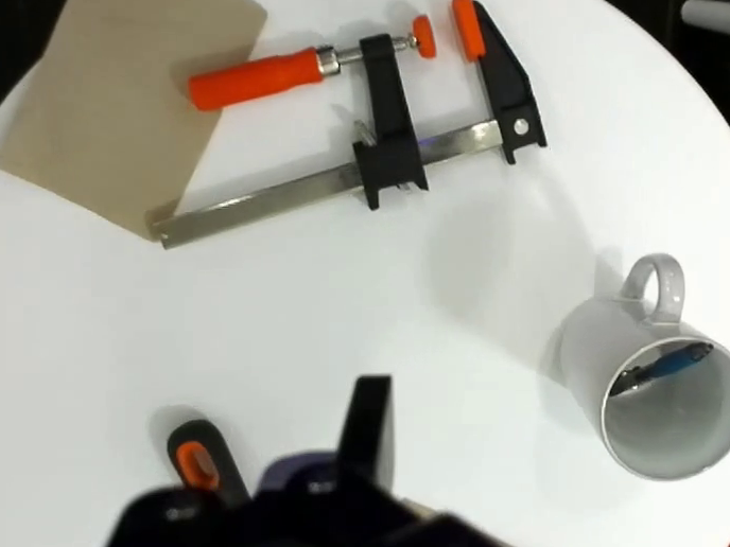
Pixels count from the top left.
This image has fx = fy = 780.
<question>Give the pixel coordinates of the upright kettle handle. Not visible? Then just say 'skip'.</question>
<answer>skip</answer>
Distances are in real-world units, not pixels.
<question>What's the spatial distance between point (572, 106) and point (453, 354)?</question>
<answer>19 cm</answer>
